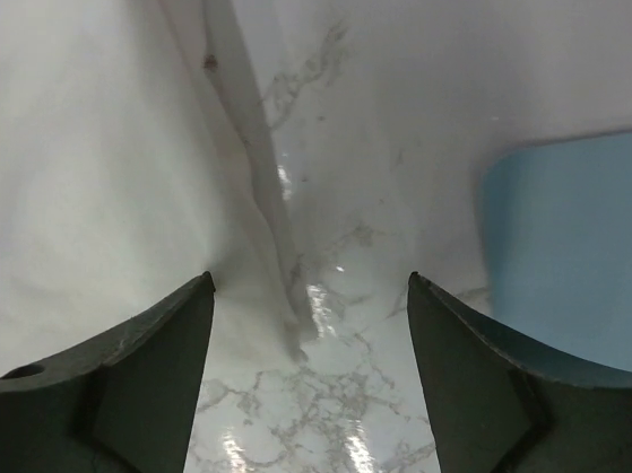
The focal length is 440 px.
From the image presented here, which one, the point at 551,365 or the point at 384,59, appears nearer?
the point at 551,365

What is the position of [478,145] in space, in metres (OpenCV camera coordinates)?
(0.050, -0.028, 0.134)

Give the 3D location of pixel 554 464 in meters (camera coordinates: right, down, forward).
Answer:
(0.034, 0.032, 0.062)

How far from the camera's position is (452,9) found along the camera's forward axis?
12.4 cm

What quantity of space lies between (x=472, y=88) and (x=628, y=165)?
0.05 meters

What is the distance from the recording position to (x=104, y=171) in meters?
0.15

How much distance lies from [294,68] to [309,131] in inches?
0.80

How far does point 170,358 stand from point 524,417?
0.07 m

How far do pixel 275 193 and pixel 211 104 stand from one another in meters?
0.04

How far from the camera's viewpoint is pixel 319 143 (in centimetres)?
14.6

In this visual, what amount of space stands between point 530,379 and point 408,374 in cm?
10.3

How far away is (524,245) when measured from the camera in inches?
5.49

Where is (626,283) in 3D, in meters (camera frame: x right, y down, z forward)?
(0.096, 0.015, 0.135)

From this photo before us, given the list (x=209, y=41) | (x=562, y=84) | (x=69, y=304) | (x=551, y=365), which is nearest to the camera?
(x=551, y=365)

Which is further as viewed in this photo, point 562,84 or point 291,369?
point 291,369

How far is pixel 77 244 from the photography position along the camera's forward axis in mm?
161

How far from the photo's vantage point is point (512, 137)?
13.1 centimetres

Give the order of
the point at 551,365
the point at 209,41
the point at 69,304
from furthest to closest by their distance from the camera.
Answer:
the point at 69,304 > the point at 209,41 > the point at 551,365

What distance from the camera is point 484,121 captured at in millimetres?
131

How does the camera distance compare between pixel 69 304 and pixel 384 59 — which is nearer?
pixel 384 59

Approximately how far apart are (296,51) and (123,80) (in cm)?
5.7

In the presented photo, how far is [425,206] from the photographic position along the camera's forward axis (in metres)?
0.14

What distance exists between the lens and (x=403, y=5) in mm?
127
